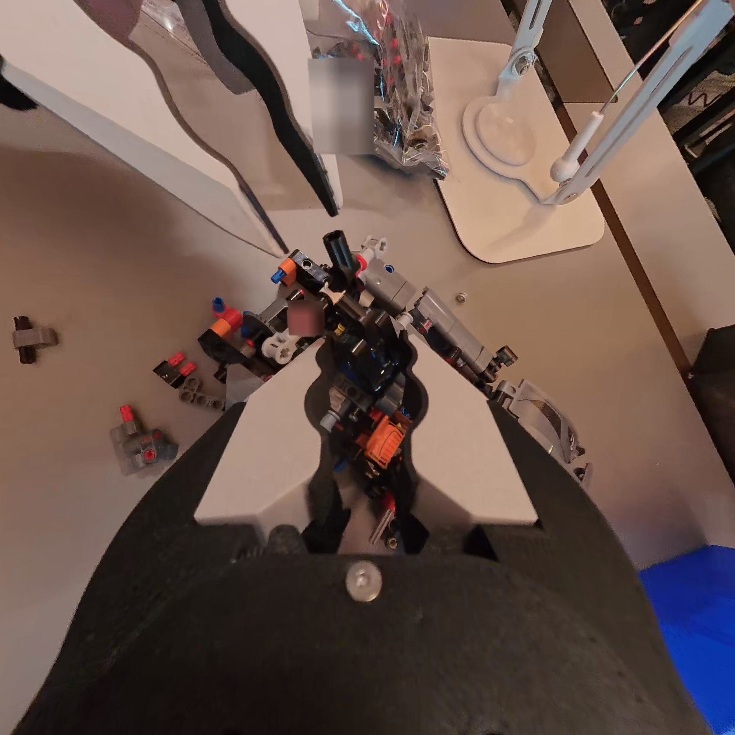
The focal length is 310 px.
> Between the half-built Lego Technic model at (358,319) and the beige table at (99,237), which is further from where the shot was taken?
the beige table
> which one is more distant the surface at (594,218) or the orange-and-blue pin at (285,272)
the surface at (594,218)
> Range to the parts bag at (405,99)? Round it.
0.22 m
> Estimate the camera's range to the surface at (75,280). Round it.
0.17 m
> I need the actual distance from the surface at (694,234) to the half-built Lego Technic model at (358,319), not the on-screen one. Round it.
0.45 m
